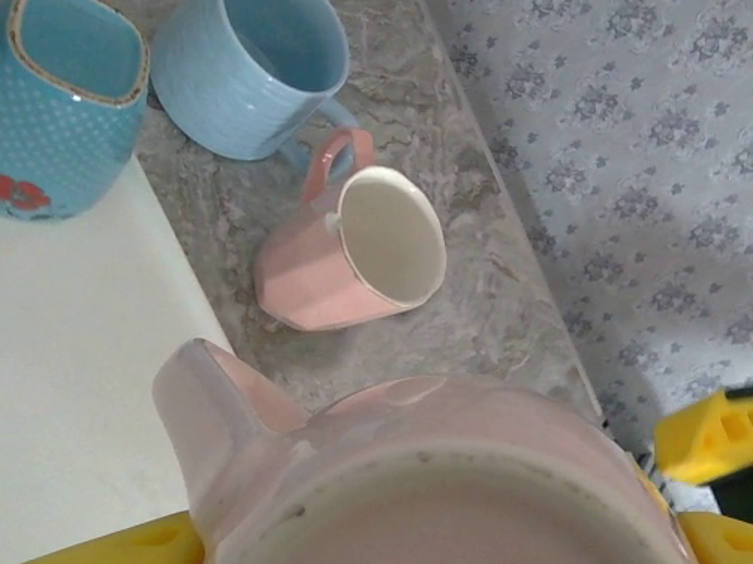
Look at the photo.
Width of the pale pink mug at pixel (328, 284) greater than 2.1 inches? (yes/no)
yes
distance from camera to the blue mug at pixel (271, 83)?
13.1 inches
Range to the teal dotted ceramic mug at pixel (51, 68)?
9.0 inches
